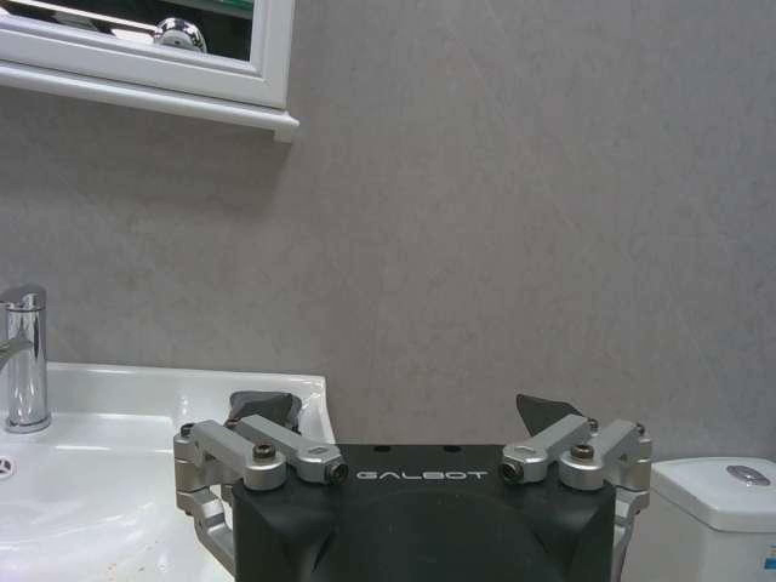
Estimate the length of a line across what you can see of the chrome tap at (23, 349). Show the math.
Real size ~ 19.6 cm
Opposite edges: (21, 286), (27, 432)
Size in pixels = sqrt((27 - 21)**2 + (432 - 286)**2) = 146 px
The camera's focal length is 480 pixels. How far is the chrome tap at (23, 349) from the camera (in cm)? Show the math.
Distance from the camera = focal length * real size / size in pixels = 480 * 19.6 / 146 = 64.4 cm
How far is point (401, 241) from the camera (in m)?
0.780
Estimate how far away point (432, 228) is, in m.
0.787
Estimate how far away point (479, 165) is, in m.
0.786
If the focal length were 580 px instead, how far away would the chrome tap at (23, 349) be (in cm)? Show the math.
Distance from the camera = focal length * real size / size in pixels = 580 * 19.6 / 146 = 77.9 cm
